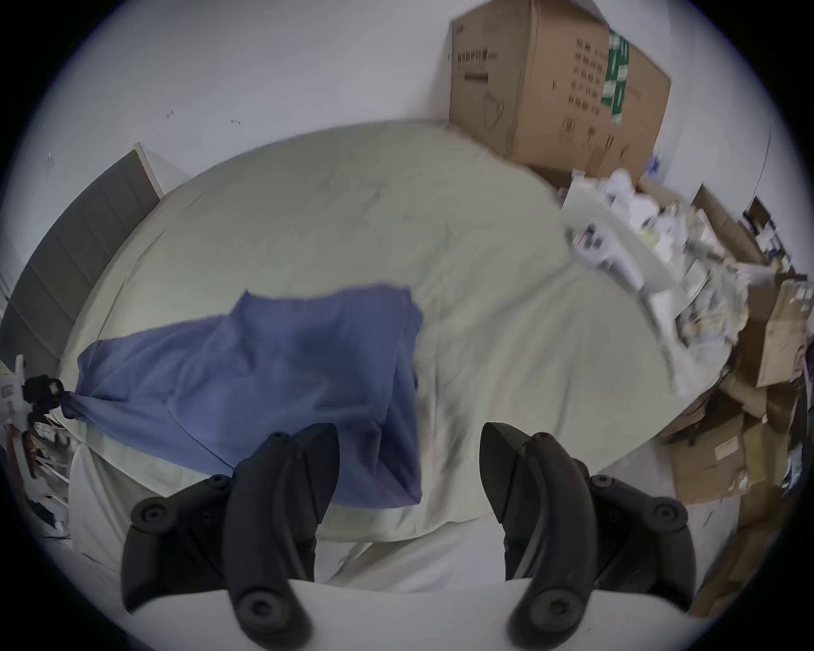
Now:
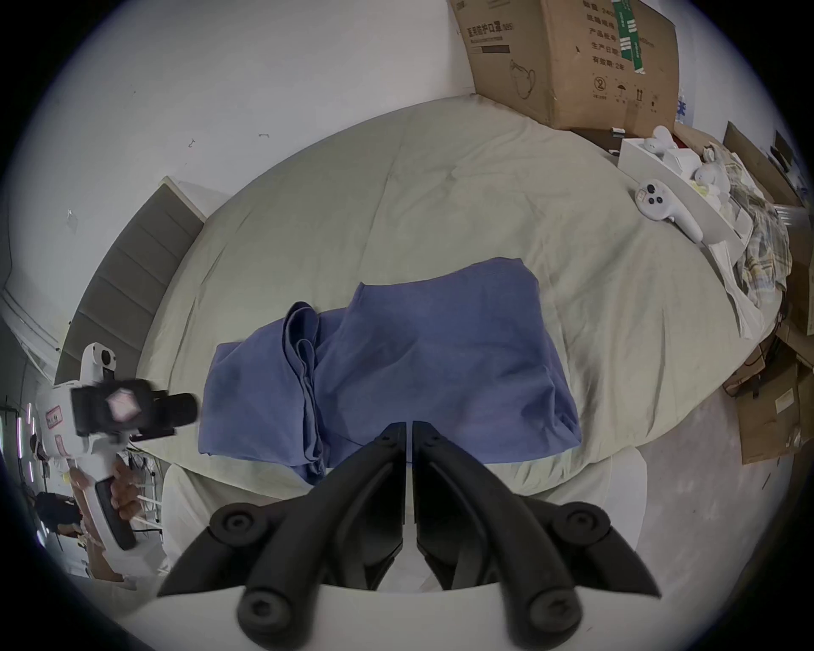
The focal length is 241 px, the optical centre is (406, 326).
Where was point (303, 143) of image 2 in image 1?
[270, 137]
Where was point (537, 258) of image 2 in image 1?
[432, 289]
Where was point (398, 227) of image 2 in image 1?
[306, 239]
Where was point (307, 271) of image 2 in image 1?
[217, 269]
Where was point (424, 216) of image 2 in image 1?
[334, 231]
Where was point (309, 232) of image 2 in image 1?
[233, 230]
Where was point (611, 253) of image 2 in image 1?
[523, 293]
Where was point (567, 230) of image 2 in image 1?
[477, 263]
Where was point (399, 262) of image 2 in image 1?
[294, 274]
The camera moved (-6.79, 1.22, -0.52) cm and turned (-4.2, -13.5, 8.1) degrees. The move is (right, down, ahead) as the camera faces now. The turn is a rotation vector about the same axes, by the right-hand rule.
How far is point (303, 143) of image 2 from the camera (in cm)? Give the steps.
Match in image 1: (270, 137)
Lens distortion: too large to triangulate
Depth ≈ 80.8 cm
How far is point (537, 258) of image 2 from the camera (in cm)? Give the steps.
Match in image 1: (432, 289)
Lens distortion: too large to triangulate
Depth ≈ 23.1 cm
